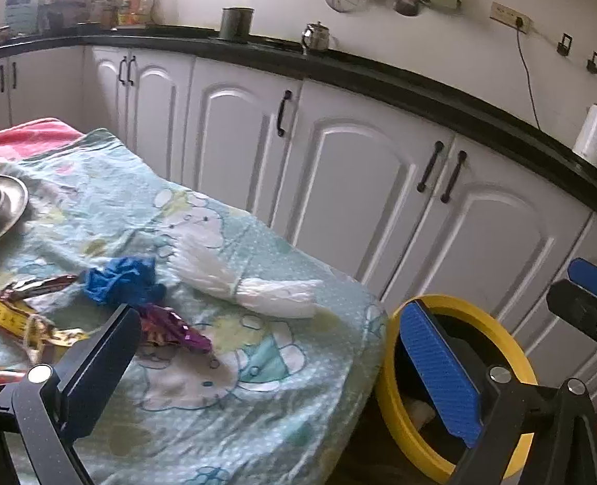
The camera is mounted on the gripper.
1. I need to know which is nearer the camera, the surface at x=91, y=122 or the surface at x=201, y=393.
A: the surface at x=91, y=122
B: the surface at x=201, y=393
B
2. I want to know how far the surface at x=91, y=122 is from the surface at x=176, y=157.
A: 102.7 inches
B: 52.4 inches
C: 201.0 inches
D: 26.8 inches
D
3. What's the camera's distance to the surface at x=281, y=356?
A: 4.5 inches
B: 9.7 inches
B
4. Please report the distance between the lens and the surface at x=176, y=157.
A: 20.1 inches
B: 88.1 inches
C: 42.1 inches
C
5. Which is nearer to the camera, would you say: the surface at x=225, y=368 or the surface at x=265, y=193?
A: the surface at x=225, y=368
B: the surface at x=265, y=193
A
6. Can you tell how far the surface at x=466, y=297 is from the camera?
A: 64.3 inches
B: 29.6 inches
B
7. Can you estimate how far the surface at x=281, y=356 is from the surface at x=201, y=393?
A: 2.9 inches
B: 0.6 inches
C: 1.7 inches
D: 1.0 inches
A
